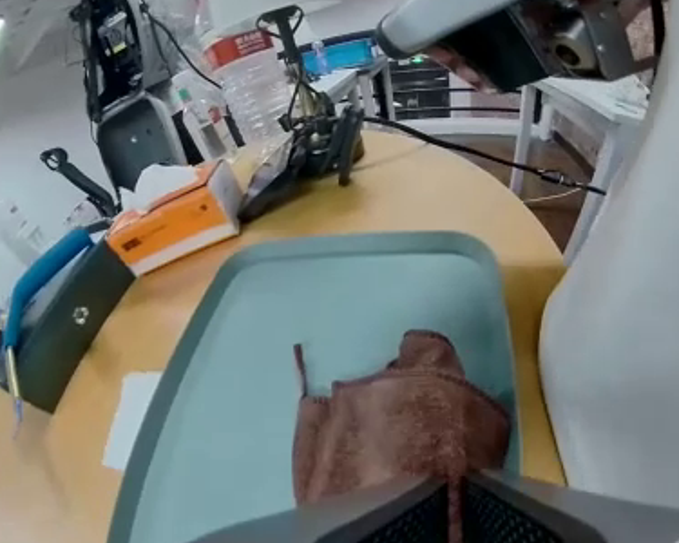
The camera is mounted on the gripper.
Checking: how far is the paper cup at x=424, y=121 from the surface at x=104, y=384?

paper cup not found

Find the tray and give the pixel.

x=297, y=324

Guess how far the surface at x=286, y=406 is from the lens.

6.1 inches

